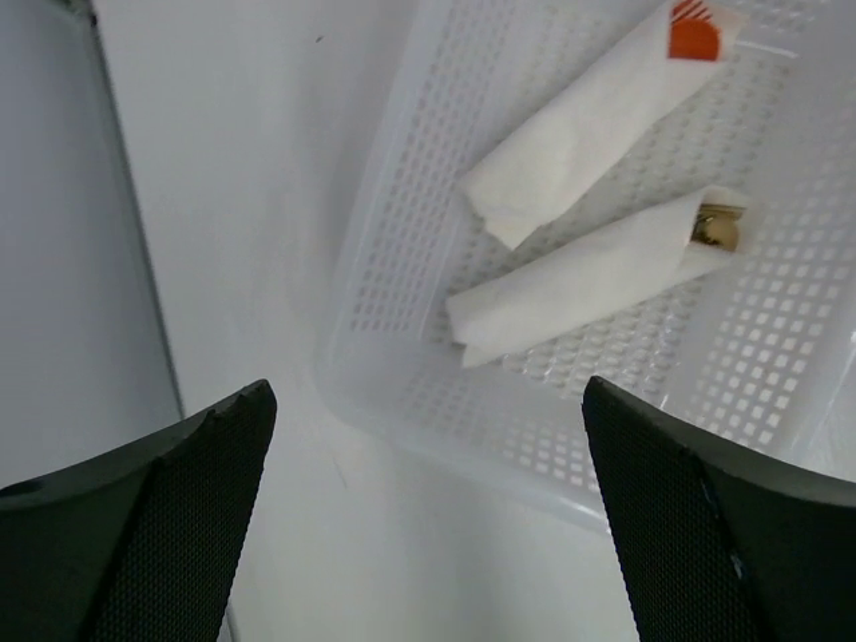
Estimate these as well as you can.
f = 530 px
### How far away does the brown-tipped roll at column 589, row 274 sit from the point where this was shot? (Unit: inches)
It's 13.2 inches away.

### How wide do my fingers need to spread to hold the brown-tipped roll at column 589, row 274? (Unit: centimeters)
About 5.4 centimeters, judging by the image.

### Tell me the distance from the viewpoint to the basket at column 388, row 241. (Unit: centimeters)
About 35.2 centimeters.

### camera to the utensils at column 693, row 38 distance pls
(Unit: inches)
12.6 inches, roughly.

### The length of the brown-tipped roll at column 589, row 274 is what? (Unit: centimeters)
Roughly 21.4 centimeters at its longest.

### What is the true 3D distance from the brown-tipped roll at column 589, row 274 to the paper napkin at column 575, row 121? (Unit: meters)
Looks like 0.106 meters.

